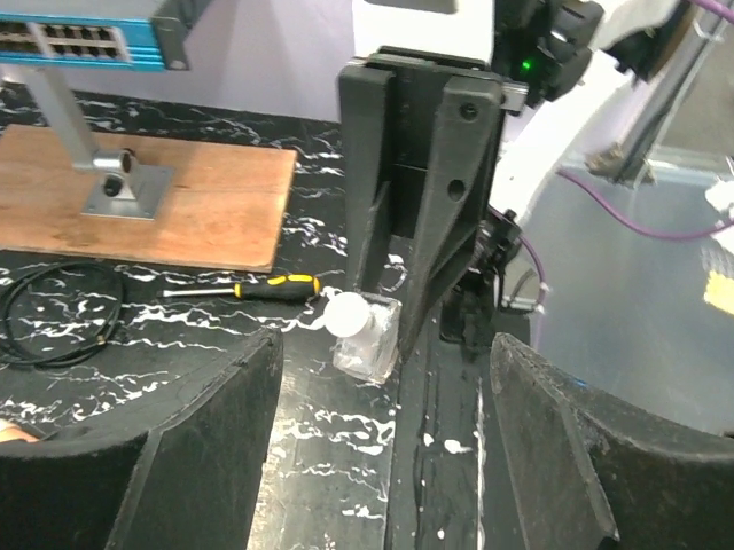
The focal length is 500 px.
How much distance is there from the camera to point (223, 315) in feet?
2.055

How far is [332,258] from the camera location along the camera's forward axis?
2.244 ft

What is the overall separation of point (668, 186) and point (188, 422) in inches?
35.80

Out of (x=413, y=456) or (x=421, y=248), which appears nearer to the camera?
(x=421, y=248)

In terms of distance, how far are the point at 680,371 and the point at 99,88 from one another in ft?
3.247

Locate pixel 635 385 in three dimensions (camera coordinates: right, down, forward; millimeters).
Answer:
(338, 139, 600)

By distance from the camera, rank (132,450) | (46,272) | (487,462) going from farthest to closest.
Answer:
(46,272) → (487,462) → (132,450)

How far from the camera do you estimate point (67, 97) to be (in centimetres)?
59.6

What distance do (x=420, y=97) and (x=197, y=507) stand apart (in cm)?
18.5

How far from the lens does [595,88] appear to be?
490 mm

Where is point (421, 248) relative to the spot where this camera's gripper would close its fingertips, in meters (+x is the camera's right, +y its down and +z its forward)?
(0.019, -0.031, 0.068)

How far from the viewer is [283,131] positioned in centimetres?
82.4

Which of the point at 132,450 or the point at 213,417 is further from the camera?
the point at 213,417

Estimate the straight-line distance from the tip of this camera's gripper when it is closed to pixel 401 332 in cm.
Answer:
7.4

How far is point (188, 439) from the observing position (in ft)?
0.266

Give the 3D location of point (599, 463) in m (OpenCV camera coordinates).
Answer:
(0.034, 0.028, 0.070)

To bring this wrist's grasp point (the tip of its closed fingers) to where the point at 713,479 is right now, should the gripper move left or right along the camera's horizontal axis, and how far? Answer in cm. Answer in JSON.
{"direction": "right", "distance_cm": 2.8}

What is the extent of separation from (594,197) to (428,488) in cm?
48.8

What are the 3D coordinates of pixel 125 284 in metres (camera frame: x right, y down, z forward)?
(-0.306, 0.013, 0.645)

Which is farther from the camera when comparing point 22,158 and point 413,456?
point 22,158

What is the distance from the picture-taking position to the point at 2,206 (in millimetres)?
693

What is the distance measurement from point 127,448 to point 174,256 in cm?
63.8

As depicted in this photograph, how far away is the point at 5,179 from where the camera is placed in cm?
71.9

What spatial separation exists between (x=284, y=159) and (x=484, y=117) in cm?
60.8

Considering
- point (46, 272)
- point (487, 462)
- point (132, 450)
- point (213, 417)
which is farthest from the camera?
point (46, 272)

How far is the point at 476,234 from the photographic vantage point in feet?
0.835

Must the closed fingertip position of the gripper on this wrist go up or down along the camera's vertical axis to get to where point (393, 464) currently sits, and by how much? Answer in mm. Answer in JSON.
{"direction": "down", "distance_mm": 188}
